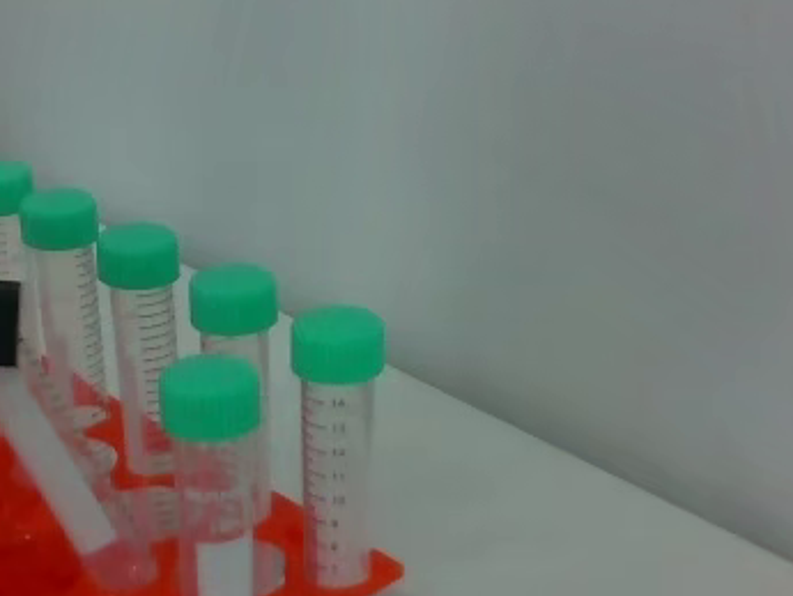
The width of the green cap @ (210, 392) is 20 millimeters.
